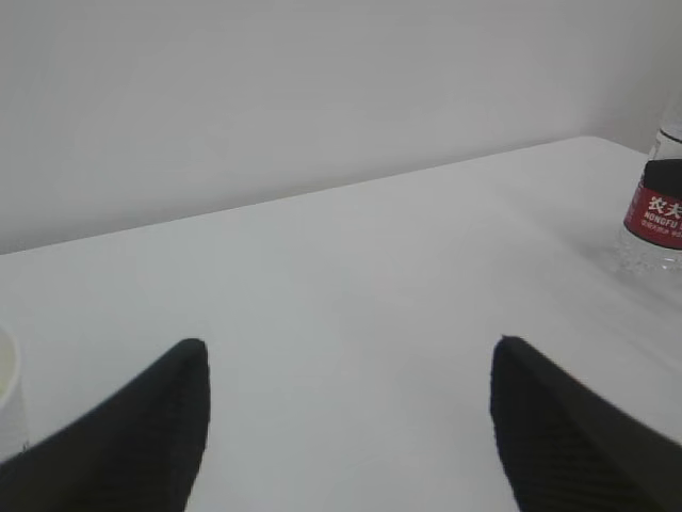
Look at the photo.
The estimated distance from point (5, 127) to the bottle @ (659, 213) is 49.4 cm.
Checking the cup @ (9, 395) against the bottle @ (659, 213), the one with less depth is the cup.
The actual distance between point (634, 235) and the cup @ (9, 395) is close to 42.7 cm.
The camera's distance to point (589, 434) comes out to 7.8 cm.
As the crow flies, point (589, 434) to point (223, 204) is 48.4 cm.
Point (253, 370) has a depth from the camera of 33.6 cm.
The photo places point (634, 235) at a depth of 42.2 cm.
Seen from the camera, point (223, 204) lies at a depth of 53.2 cm.
